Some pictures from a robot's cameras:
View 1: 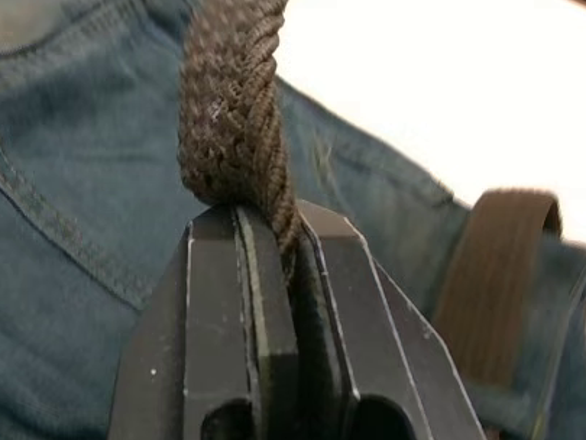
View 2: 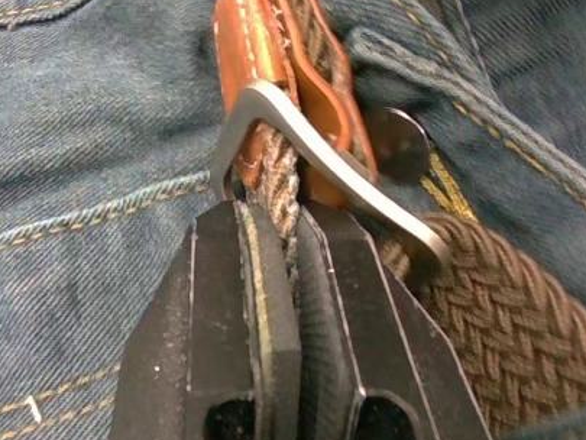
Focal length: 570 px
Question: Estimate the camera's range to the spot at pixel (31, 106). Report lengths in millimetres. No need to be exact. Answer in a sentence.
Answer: Seen from the camera, the spot at pixel (31, 106) lies at a depth of 120 millimeters.

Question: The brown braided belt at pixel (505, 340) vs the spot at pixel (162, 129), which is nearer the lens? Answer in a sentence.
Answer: In the comparison between the brown braided belt at pixel (505, 340) and the spot at pixel (162, 129), the closer to the camera is the brown braided belt at pixel (505, 340).

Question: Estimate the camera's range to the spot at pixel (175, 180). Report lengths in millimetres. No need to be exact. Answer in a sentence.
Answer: Looking through the camera, the spot at pixel (175, 180) is about 111 millimeters away.

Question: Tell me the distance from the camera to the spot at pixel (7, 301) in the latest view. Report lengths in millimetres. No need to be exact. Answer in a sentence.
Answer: From the lens, the spot at pixel (7, 301) in the latest view is about 105 millimeters away.

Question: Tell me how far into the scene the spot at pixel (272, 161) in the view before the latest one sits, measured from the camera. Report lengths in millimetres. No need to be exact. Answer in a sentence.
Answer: Along the camera's viewing axis, the spot at pixel (272, 161) in the view before the latest one is 76 millimeters out.

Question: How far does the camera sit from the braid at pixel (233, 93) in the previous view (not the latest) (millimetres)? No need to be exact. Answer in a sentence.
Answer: The camera sees the braid at pixel (233, 93) in the previous view (not the latest) at a depth of 77 millimeters.

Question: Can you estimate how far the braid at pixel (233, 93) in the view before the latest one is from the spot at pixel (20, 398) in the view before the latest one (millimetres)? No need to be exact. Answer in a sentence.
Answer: The straight-line distance between the spot at pixel (20, 398) in the view before the latest one and the braid at pixel (233, 93) in the view before the latest one is 125 millimeters.

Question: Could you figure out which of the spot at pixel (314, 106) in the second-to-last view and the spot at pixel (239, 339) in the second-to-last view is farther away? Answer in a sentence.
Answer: When the spot at pixel (314, 106) in the second-to-last view and the spot at pixel (239, 339) in the second-to-last view are compared by camera distance, the farther is the spot at pixel (314, 106) in the second-to-last view.

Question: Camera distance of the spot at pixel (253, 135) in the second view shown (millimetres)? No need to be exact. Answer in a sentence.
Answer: The distance from the camera to the spot at pixel (253, 135) in the second view shown comes out to 92 millimeters.

